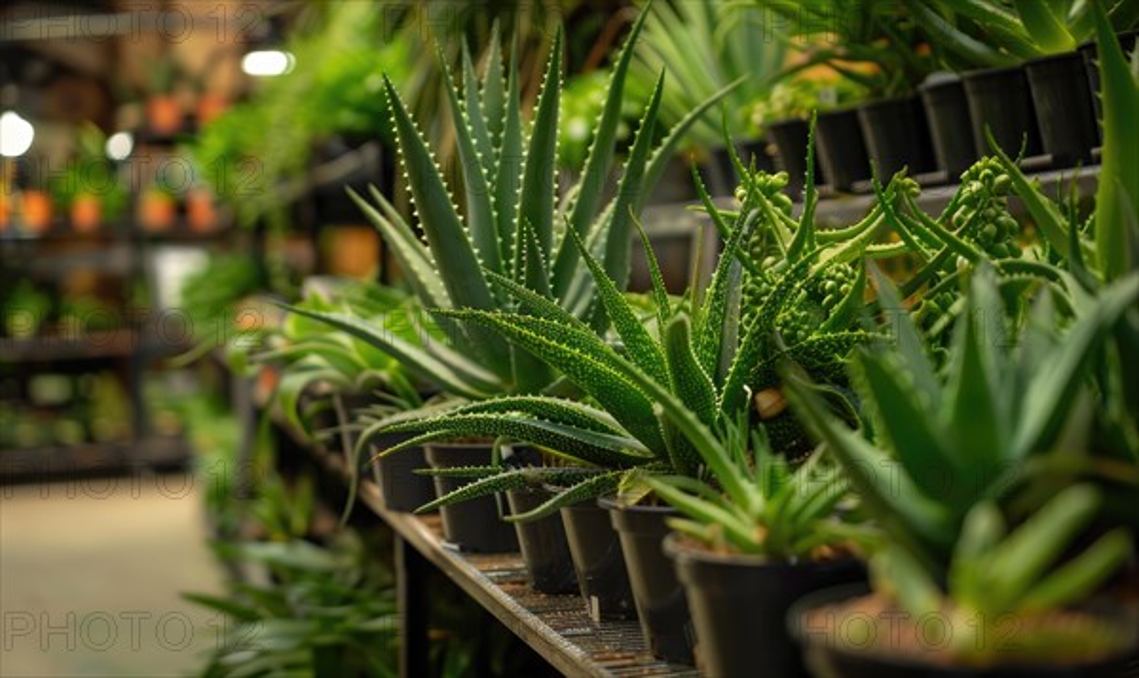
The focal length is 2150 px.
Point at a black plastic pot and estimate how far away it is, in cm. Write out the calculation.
Location: (653, 580)
Edges: (631, 506), (678, 663)
Apparent size = sqrt((678 - 631)**2 + (663 - 506)**2) = 164 px
True size ~ 9.6 cm
Distance from the camera = focal length * true size / apparent size = 2150 * 9.6 / 164 = 125.9 cm
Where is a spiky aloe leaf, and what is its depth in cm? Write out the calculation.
Location: (445, 230)
Edges: (384, 78), (502, 371)
Apparent size = sqrt((502 - 384)**2 + (371 - 78)**2) = 316 px
True size ~ 25.0 cm
Distance from the camera = focal length * true size / apparent size = 2150 * 25.0 / 316 = 170.1 cm
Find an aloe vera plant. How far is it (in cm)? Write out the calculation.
Location: (653, 363)
Edges: (388, 451), (870, 238)
Apparent size = sqrt((870 - 388)**2 + (451 - 238)**2) = 527 px
True size ~ 33.1 cm
Distance from the camera = focal length * true size / apparent size = 2150 * 33.1 / 527 = 135.0 cm
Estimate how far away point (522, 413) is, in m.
1.411
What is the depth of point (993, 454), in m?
1.047
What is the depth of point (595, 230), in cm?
176.8
